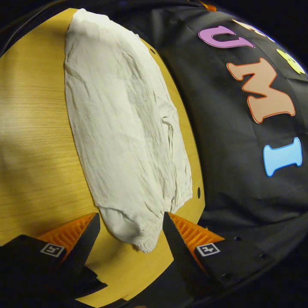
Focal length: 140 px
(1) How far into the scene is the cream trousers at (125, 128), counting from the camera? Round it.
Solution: roughly 0.18 metres
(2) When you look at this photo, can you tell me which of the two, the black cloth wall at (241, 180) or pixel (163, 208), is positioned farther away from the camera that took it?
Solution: the black cloth wall at (241, 180)
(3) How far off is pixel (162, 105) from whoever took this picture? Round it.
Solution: roughly 0.37 metres
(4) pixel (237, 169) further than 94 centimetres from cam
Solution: no
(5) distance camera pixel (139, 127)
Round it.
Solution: roughly 0.22 metres
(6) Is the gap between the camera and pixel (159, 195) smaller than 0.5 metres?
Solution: yes
